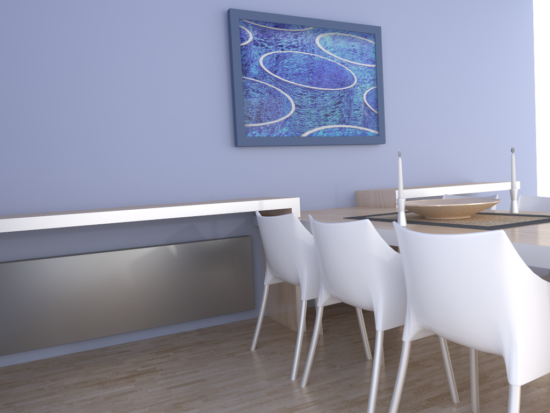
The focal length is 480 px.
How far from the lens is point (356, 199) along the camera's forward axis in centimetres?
370

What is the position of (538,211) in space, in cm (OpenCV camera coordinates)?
(153, 3, 277)

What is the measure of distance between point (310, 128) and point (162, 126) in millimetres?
1049

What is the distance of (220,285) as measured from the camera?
3.14m

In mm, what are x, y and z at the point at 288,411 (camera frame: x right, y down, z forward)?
(54, 846, 1971)

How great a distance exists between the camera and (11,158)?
2646 millimetres

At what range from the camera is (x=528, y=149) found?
4.61 metres

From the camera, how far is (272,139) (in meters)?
3.29

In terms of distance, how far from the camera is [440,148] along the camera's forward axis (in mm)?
4092

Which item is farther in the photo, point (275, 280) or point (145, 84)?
point (145, 84)

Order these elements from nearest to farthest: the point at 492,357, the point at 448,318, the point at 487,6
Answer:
the point at 448,318 < the point at 492,357 < the point at 487,6

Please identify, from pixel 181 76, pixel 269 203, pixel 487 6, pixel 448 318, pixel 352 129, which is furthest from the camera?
pixel 487 6

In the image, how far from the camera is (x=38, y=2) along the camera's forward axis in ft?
8.82

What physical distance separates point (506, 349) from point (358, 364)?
3.90 feet

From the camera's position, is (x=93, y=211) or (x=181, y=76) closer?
(x=93, y=211)

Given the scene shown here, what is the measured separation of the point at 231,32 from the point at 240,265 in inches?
60.6

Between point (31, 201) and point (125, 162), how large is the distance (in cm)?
56

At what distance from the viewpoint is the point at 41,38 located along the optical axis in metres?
2.70

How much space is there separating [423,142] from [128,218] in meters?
2.59

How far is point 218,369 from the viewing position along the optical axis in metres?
2.45

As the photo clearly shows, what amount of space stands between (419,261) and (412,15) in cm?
306

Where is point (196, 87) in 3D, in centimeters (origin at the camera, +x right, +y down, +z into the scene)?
(-51, -78, 311)

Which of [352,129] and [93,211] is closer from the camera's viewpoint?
[93,211]
